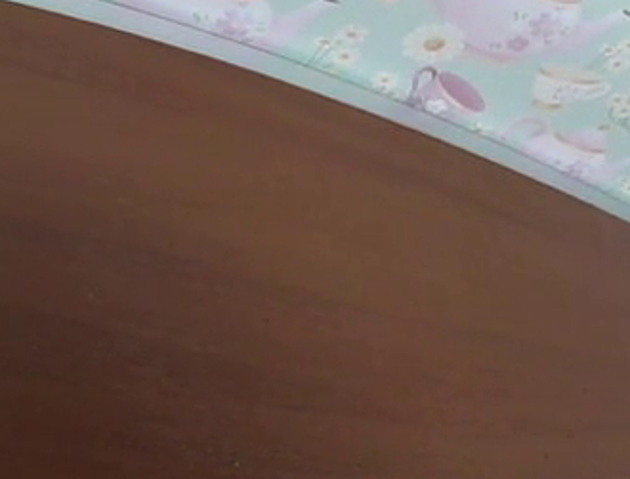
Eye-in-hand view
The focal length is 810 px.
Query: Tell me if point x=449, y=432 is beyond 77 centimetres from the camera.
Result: No.
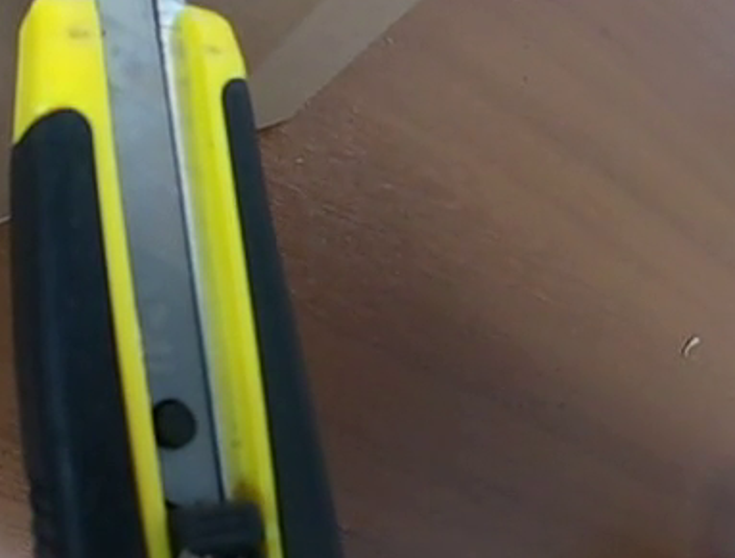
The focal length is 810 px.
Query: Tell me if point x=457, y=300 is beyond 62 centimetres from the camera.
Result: No.
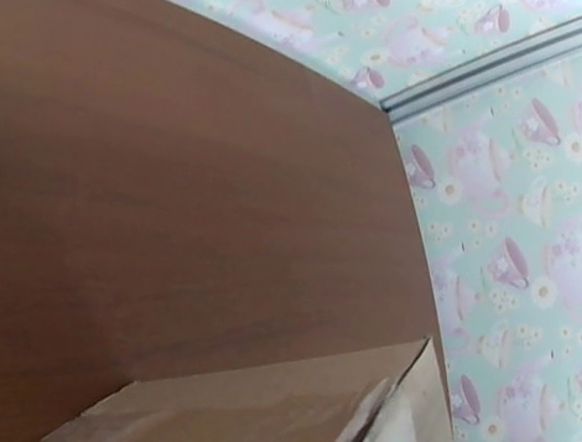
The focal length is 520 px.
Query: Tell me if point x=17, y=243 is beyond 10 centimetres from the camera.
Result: Yes.
